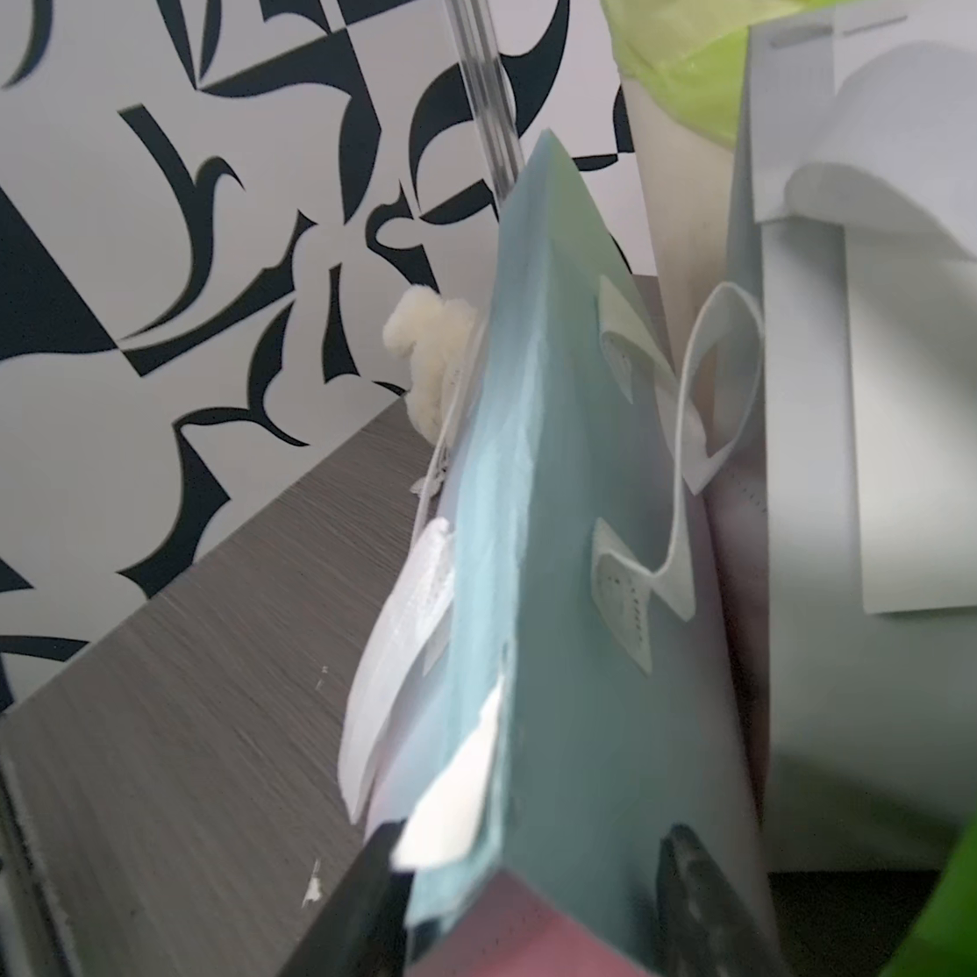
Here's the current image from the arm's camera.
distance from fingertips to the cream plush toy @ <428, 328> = 17.3 in
